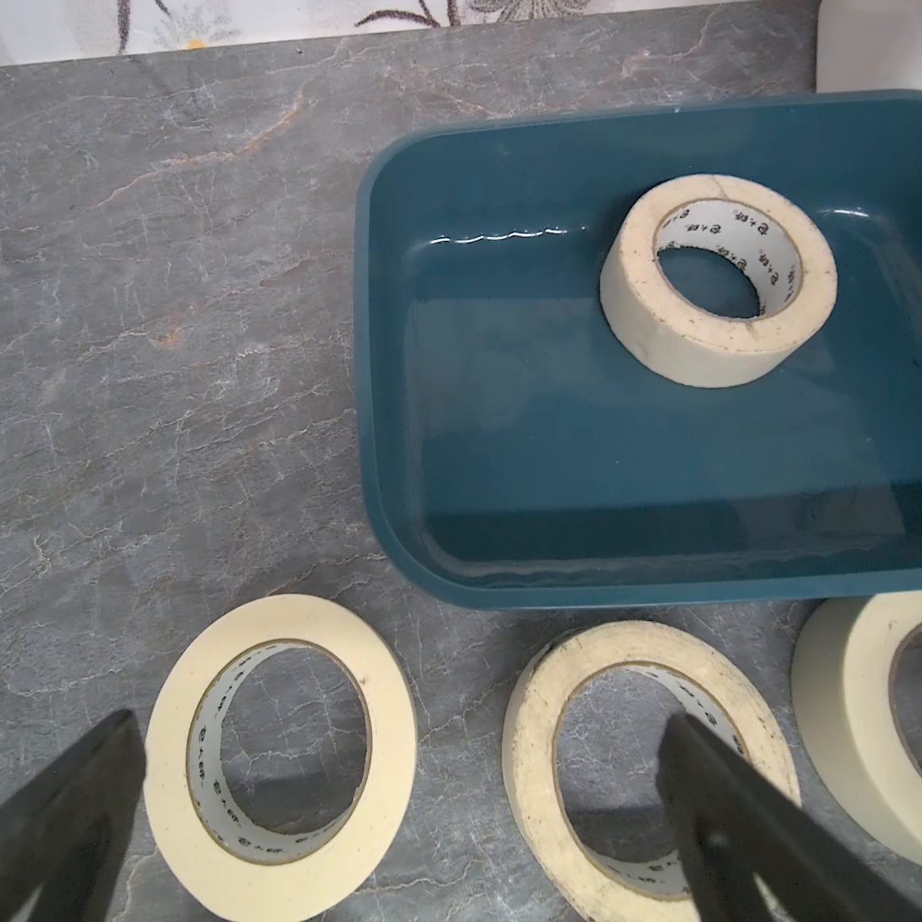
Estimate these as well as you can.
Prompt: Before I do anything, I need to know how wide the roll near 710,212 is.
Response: approximately 12.1 cm

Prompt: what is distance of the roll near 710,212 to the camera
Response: approximately 31.4 cm

